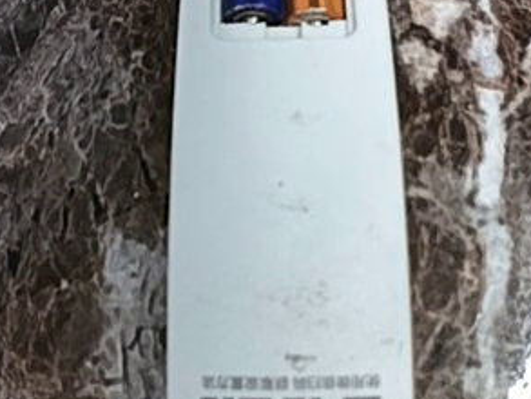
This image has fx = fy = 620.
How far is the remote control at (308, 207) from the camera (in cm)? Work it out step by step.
Real size ≈ 3.5 cm
Endpoints: (169, 207), (405, 207)
Size in pixels = 405 - 169 = 236 px
Distance from the camera = focal length * real size / size in pixels = 620 * 3.5 / 236 = 9.2 cm
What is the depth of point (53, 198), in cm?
11.6
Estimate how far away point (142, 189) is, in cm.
11.5
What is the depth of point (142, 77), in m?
0.122
